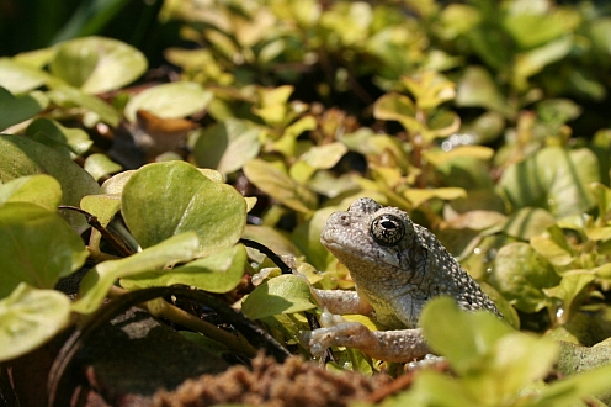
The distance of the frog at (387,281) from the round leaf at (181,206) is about 0.049m.
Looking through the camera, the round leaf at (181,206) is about 0.132m away.
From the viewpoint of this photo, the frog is 0.173m away.
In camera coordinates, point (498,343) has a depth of 0.111m.
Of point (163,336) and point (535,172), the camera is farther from point (535,172).
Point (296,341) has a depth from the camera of 0.143m.
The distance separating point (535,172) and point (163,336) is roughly 0.085m.
